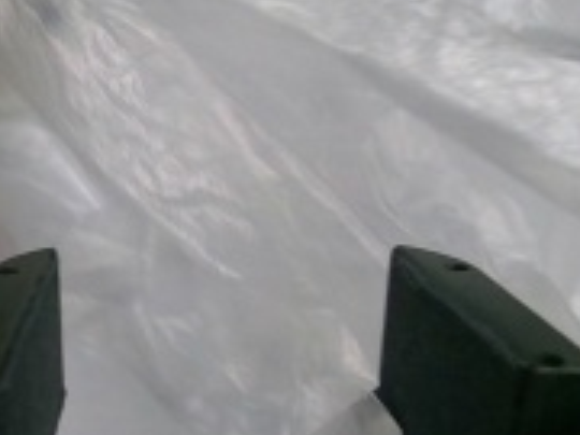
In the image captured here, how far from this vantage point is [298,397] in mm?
139

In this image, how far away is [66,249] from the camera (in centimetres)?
14.9

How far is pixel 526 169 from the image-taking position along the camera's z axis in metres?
0.18

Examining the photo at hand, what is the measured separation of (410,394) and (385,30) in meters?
0.13

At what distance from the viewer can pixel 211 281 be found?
5.89 inches

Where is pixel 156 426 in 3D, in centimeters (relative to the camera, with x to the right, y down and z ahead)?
(-2.5, 4.0, 13.0)

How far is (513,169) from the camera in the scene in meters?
0.18

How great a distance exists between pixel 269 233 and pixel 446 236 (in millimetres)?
41

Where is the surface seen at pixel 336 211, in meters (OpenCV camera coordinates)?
(0.010, -0.001, 0.168)

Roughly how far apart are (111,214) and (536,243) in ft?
0.32

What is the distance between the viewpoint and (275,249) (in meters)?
0.16

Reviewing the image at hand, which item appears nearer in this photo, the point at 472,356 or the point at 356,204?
the point at 472,356

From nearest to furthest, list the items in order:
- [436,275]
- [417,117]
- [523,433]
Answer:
[523,433]
[436,275]
[417,117]

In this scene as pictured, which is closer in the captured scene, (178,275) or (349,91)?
(178,275)

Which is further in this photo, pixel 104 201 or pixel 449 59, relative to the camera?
pixel 449 59

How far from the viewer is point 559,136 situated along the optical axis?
19.0cm

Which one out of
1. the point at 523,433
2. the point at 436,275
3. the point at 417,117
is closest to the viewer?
the point at 523,433

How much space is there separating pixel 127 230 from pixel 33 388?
7.8 centimetres

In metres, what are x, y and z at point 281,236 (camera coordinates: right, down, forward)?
(-0.002, 0.004, 0.160)

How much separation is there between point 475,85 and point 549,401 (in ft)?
0.44

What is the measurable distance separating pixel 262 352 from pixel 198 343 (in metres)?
0.01

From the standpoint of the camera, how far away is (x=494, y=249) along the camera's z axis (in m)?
0.17

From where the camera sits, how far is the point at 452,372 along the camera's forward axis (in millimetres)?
87
